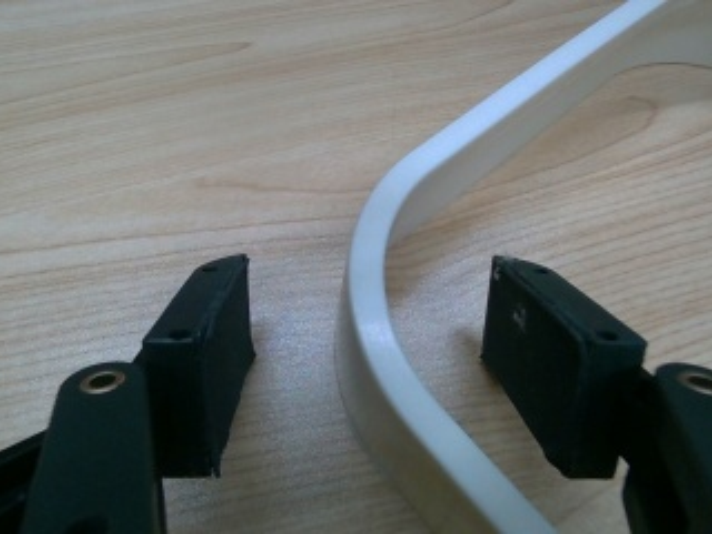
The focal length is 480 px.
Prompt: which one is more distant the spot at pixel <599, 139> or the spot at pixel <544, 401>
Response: the spot at pixel <599, 139>

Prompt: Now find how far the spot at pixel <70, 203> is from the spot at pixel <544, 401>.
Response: around 122 mm

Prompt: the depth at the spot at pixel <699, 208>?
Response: around 136 mm

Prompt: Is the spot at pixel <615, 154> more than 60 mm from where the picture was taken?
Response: yep

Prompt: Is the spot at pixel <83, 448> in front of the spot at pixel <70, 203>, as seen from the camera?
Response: yep

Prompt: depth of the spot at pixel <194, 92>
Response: around 148 mm

